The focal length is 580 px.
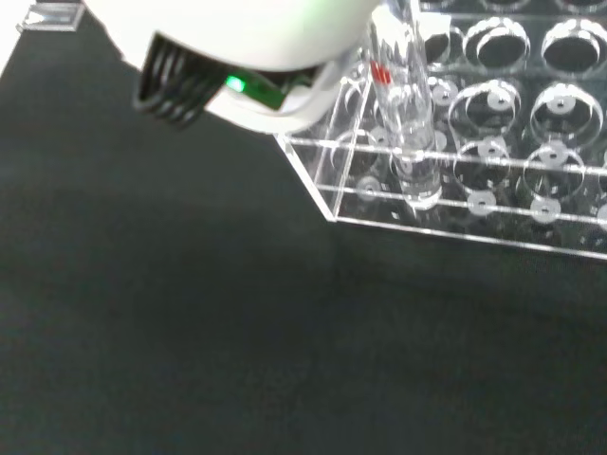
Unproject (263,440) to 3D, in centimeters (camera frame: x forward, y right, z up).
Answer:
(23.3, -1.7, -8.5)

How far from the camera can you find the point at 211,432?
240 millimetres

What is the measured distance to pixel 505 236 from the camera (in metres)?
0.235

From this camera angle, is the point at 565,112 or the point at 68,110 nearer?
the point at 565,112

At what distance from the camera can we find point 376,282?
24.4 cm

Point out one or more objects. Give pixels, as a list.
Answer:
- test tube (407, 124)

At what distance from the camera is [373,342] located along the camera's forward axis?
235 millimetres

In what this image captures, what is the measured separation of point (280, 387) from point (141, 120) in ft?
0.535

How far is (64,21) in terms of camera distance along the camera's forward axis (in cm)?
35.8

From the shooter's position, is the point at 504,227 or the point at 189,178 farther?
the point at 189,178

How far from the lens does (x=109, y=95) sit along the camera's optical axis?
32.5cm

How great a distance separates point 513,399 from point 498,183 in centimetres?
8.5

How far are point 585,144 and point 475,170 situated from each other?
0.042 meters

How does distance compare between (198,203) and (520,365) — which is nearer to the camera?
(520,365)

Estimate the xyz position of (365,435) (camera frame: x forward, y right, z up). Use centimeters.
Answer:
(22.3, 2.3, -8.0)

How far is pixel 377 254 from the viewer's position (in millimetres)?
248

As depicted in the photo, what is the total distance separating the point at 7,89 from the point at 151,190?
132mm

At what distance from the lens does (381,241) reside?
25.0 cm
